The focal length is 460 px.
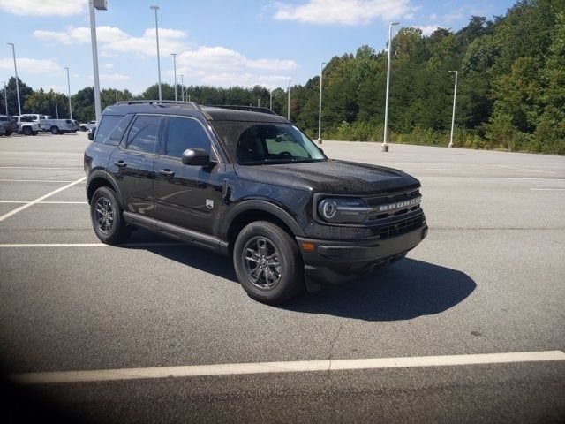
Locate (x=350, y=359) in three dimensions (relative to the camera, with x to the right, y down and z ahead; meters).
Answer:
(0.50, 1.10, 3.45)

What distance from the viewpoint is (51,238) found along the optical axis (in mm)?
6777

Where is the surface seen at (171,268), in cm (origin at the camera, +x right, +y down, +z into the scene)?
(-133, 67, 557)

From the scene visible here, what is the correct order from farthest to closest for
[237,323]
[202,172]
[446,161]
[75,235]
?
[446,161]
[75,235]
[202,172]
[237,323]

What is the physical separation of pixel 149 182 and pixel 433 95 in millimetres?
61678

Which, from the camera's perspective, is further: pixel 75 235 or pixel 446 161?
pixel 446 161

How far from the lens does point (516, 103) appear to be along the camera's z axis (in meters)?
50.2

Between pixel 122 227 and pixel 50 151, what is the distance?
21.4 metres

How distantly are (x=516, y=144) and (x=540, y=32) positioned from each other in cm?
2065

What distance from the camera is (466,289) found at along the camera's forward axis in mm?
5062

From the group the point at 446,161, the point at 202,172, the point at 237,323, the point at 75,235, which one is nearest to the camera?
the point at 237,323

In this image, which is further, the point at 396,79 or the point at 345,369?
the point at 396,79

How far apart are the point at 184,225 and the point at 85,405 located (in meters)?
2.56

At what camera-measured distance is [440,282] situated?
527 centimetres

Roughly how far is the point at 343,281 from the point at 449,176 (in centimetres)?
1360

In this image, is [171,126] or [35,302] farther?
[171,126]

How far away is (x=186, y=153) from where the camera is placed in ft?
15.2

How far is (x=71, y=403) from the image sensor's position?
2842 millimetres

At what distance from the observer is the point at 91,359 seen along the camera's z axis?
3352 millimetres

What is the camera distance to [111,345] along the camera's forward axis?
3568mm

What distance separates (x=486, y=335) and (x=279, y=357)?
1.81 metres

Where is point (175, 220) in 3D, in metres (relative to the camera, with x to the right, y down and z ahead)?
(-1.22, 0.10, 5.27)

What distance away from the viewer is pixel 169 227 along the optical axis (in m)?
5.34
